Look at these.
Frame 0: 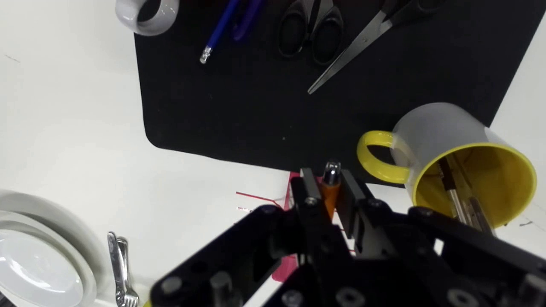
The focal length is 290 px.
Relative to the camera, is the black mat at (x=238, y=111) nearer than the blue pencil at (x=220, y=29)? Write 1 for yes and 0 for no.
0
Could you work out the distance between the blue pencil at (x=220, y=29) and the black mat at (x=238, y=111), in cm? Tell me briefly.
roughly 8.5 centimeters
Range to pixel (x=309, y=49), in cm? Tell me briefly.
It's roughly 28.1 centimeters from the lens.
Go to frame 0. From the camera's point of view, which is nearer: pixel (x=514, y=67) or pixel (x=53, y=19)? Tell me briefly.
Pixel (x=514, y=67) sits closer.
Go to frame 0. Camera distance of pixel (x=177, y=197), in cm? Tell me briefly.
Maybe 40.0 centimeters.
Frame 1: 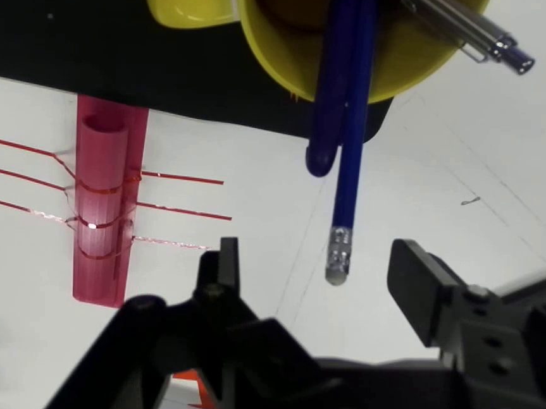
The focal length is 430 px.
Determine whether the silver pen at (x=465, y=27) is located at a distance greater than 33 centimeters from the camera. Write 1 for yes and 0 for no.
0
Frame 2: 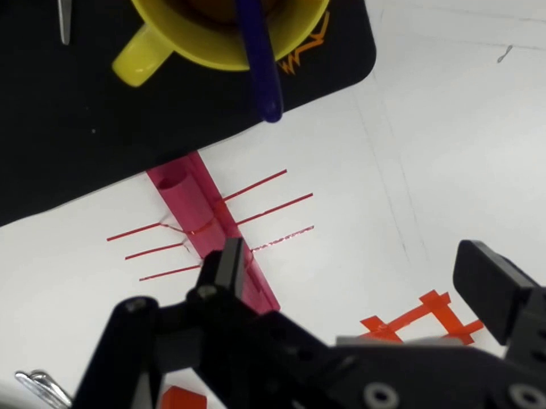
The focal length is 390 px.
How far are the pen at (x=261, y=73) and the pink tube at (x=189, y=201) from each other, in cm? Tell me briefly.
Straight line: 16.2 centimeters.
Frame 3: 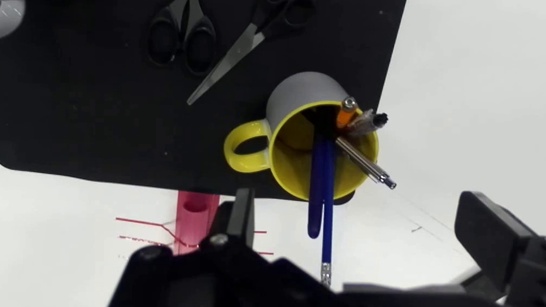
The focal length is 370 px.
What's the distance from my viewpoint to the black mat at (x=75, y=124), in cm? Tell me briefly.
Maybe 36.2 centimeters.
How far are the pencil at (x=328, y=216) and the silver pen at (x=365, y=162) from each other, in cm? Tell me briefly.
They're about 4.8 centimeters apart.
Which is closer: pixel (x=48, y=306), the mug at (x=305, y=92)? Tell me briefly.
That's the mug at (x=305, y=92).
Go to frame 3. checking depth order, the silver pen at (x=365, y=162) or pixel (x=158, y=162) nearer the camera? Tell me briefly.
The silver pen at (x=365, y=162) is nearer the lens.
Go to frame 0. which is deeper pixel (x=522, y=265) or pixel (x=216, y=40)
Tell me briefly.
Pixel (x=216, y=40) is more distant.
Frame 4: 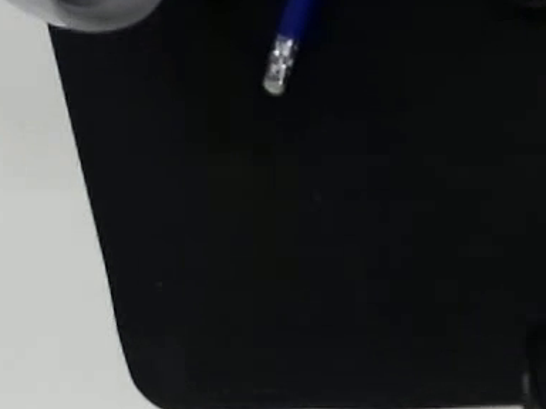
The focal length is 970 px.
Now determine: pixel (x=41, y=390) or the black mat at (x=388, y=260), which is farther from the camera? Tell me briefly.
Pixel (x=41, y=390), by depth.
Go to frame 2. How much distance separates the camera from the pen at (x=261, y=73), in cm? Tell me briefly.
14.5 centimeters, roughly.
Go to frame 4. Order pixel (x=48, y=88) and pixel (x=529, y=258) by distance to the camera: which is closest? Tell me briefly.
Pretty sure it's pixel (x=529, y=258).
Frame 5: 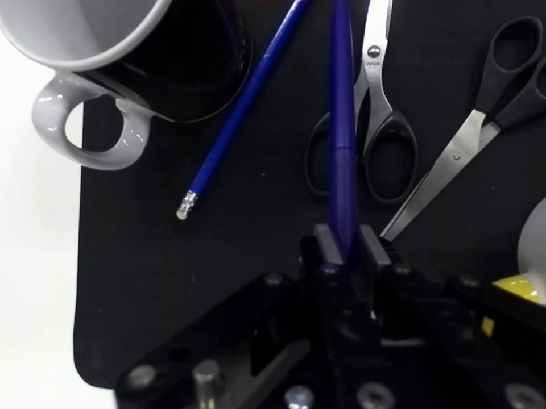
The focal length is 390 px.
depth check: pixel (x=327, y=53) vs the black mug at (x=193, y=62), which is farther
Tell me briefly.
Pixel (x=327, y=53) is deeper.
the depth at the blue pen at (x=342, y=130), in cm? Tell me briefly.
Somewhere near 17.1 centimeters.
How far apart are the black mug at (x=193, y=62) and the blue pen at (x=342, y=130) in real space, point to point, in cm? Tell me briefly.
roughly 7.7 centimeters
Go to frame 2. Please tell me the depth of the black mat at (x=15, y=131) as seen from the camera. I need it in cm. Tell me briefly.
Roughly 27.1 centimeters.
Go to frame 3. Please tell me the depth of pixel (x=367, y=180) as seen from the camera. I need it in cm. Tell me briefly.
Its depth is about 39.6 centimeters.
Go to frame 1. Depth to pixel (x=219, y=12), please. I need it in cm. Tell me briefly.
Somewhere near 15.2 centimeters.
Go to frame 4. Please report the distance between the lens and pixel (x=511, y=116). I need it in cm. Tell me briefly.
Roughly 29.5 centimeters from the viewpoint.
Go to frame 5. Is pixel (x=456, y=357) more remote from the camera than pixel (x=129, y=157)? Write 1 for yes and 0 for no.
0
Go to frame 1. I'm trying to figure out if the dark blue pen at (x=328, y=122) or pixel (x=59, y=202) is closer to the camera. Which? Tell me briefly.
The dark blue pen at (x=328, y=122) is closer.
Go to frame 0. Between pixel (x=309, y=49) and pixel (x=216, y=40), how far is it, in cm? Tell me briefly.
Roughly 9.1 centimeters.
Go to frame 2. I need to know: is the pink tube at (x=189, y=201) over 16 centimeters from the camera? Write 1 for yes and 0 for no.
1
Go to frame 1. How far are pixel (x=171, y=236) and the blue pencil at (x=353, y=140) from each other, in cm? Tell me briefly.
~21.2 centimeters
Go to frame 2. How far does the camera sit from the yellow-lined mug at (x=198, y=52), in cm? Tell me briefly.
It's 16.7 centimeters away.
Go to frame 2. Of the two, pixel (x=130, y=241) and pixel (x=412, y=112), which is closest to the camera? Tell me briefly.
I'd say pixel (x=412, y=112).
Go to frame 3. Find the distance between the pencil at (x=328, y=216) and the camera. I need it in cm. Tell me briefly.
Close to 27.4 centimeters.
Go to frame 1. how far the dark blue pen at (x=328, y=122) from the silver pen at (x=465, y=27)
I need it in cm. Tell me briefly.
Close to 5.1 centimeters.
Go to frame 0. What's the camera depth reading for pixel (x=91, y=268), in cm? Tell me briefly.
50.8 centimeters.
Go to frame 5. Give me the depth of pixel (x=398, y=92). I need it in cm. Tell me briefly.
I'd estimate 21.7 centimeters.
